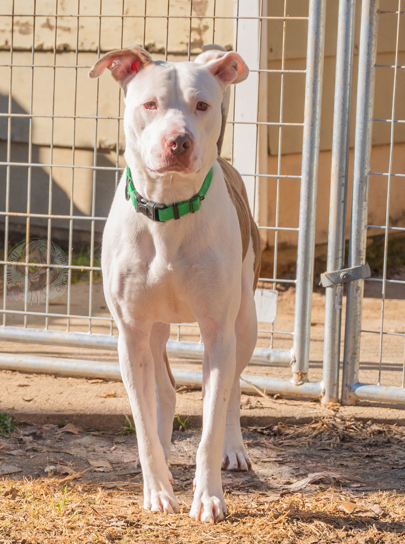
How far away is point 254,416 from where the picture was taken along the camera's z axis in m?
3.75

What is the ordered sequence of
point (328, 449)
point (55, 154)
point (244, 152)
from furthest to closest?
point (55, 154) > point (244, 152) > point (328, 449)

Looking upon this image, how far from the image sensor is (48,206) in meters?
6.96

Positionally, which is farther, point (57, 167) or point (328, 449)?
point (57, 167)

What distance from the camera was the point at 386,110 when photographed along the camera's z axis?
693cm

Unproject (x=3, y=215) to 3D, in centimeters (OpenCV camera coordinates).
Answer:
(-231, -65, 753)

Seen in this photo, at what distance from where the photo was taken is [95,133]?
402 centimetres

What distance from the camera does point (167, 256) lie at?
254 centimetres

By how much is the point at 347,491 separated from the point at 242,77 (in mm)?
1869

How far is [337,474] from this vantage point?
3.05 m

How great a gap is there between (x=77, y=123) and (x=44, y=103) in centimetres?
42

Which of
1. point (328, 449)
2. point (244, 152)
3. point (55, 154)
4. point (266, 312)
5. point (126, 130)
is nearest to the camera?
point (126, 130)

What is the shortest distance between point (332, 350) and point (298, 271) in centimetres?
51

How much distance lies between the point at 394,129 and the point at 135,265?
5.23 meters

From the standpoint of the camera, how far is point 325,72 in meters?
6.48

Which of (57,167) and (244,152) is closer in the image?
(244,152)

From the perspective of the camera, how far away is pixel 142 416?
2652mm

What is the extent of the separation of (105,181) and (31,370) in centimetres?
282

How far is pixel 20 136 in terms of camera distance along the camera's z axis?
7191 millimetres

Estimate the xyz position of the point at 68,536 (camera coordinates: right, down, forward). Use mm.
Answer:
(-495, 981, 2393)

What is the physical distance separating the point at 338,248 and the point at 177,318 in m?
1.47

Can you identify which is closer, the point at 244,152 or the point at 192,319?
the point at 192,319

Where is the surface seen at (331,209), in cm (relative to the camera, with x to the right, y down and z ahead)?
(76, -37, 379)
